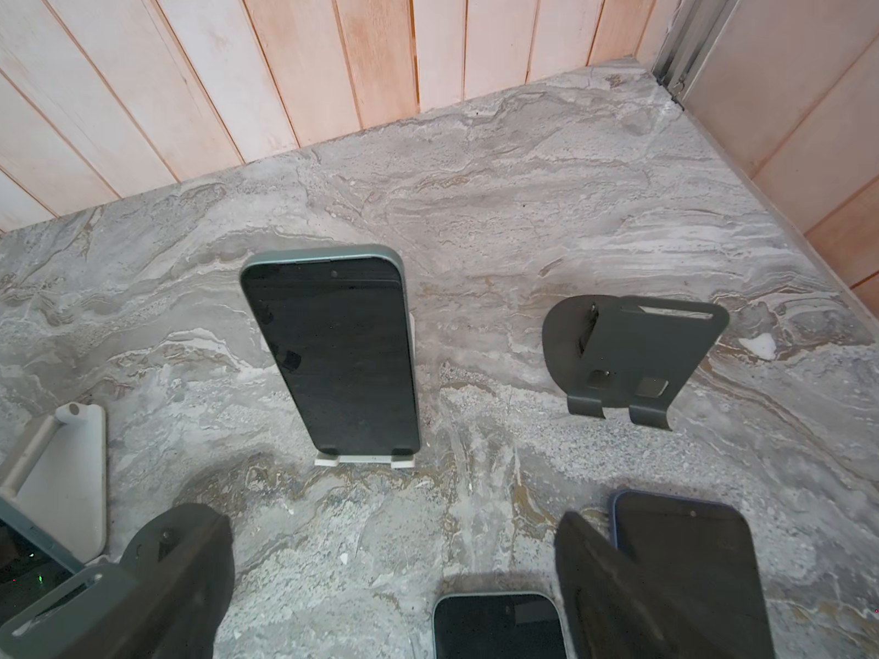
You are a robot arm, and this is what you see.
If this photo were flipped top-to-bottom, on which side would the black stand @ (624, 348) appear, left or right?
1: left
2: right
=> 2: right
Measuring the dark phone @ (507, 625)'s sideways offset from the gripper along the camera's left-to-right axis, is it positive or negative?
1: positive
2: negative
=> 1: positive
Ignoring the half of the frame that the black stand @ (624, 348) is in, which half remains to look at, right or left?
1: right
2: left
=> 2: left
